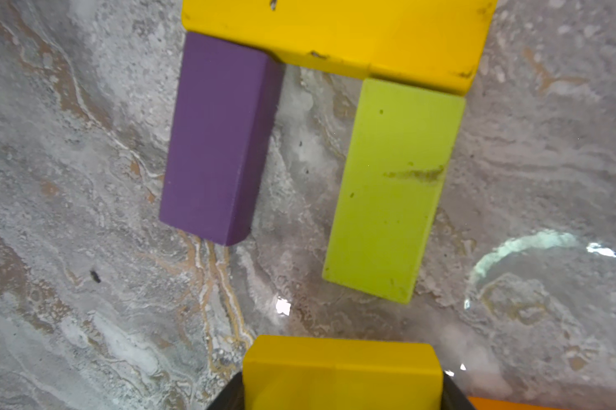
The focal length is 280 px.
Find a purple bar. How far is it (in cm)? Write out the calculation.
Pixel: (218, 136)
Endpoints: (171, 131), (267, 149)
Size in the image = √((267 − 171)² + (149 − 131)²) = 98 px
Physical size ≈ 3.2 cm
Distance = focal length × physical size / size in the image = 280 × 3.2 / 98 = 9.1 cm
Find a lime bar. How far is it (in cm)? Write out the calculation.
Pixel: (391, 188)
Endpoints: (342, 181), (438, 201)
Size in the image = √((438 − 342)² + (201 − 181)²) = 98 px
Physical size ≈ 3.0 cm
Distance = focal length × physical size / size in the image = 280 × 3.0 / 98 = 8.6 cm
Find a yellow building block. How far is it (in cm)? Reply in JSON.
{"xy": [341, 399], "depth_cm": 8.4}
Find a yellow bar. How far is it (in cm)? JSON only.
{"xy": [339, 24], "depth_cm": 7.9}
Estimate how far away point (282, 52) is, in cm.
8.6
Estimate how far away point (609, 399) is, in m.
0.098
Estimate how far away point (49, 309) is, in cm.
13.8
